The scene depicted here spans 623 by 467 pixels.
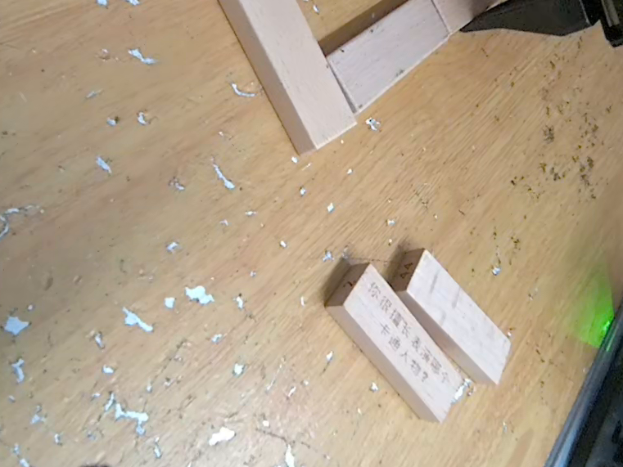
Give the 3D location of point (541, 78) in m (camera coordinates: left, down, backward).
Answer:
(-0.163, -0.104, -0.376)

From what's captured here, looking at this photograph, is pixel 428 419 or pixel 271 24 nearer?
pixel 271 24

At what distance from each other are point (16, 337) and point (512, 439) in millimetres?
251

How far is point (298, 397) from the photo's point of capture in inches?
9.29

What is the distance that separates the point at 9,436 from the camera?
0.582 ft

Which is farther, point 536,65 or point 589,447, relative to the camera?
point 536,65

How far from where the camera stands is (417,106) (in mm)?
300

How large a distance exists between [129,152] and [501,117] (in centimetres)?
23.7

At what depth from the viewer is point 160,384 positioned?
0.205 meters

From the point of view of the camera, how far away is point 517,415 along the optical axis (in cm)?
31.3

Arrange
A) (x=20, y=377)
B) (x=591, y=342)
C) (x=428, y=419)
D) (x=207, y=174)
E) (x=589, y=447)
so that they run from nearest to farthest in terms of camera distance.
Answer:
(x=20, y=377)
(x=207, y=174)
(x=428, y=419)
(x=589, y=447)
(x=591, y=342)

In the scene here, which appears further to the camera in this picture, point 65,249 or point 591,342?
point 591,342

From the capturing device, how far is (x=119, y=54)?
0.686ft

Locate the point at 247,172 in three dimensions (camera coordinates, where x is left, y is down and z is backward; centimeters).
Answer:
(2.7, -2.5, -23.4)

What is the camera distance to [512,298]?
0.325 m

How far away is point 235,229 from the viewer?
0.228 metres

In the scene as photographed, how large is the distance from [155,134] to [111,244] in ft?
0.142

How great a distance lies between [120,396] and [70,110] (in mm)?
95

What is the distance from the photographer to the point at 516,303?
325mm

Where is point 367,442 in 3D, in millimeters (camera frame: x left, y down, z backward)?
(-25, 86, -253)

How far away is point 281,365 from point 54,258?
0.096m

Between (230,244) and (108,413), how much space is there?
0.071m

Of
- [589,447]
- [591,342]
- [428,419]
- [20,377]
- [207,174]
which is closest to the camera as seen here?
[20,377]
